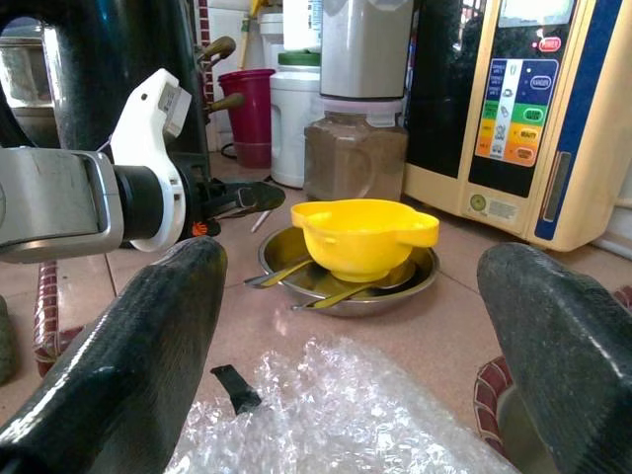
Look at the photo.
<question>in the picture how much farther away the spot at (523, 173) is than the spot at (351, 419)
(A) 7.6 cm
(B) 34.9 cm
(C) 12.7 cm
(D) 21.0 cm</question>
<answer>D</answer>
<question>From the camera's point of view, which is nearer: the spot at (255, 183) or the spot at (429, 373)?
(A) the spot at (255, 183)
(B) the spot at (429, 373)</question>
<answer>B</answer>
<question>Distance between the spot at (389, 50) and the spot at (429, 373) please
(A) 71.2 cm
(B) 132.2 cm
(C) 38.4 cm</question>
<answer>C</answer>
<question>Looking at this photo, what's the depth of the spot at (531, 106)?
(A) 38.4 cm
(B) 19.7 cm</question>
<answer>A</answer>
<question>What's the camera's distance to the spot at (389, 50)?
(A) 94.5 cm
(B) 184.6 cm
(C) 48.4 cm</question>
<answer>C</answer>
<question>Would you say the spot at (561, 189) lies more than 80 cm from where the camera is?
(A) No
(B) Yes</question>
<answer>A</answer>
<question>Calculate the distance from the spot at (351, 419) to the spot at (523, 173).
(A) 62.3 cm
(B) 32.5 cm</question>
<answer>B</answer>
